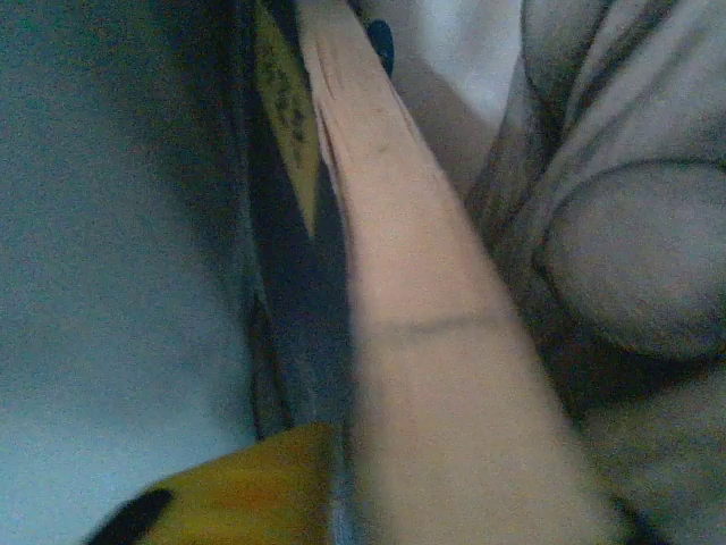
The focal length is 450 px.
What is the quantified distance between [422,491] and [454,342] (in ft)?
0.07

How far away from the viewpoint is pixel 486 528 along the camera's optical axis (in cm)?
5.7

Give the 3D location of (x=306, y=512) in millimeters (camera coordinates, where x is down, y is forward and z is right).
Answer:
(33, 62, -8)

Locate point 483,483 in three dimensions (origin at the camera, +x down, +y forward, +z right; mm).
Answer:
(27, 58, 16)

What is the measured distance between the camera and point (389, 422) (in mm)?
64

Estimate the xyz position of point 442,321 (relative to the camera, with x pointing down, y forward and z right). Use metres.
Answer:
(0.007, 0.069, 0.012)

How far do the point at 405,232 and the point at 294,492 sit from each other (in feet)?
0.15

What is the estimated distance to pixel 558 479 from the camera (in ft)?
0.19

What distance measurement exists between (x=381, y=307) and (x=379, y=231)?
0.01m

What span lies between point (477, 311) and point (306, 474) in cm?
3.6

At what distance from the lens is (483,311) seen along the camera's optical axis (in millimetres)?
68

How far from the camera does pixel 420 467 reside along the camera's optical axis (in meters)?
0.06

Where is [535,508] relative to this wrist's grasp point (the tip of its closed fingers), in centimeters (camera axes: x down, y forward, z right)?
(-0.4, -3.5, 2.0)

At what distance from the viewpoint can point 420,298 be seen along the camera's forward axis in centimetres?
7.1

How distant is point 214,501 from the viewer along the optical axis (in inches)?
2.50

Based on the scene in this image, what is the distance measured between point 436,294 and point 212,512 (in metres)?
0.04

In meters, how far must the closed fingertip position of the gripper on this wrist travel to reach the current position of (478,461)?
0.04

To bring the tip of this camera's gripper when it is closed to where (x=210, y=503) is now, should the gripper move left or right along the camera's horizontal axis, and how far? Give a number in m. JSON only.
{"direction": "left", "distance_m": 0.023}

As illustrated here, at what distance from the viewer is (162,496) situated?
0.06m

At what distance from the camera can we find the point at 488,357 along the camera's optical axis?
0.07 metres
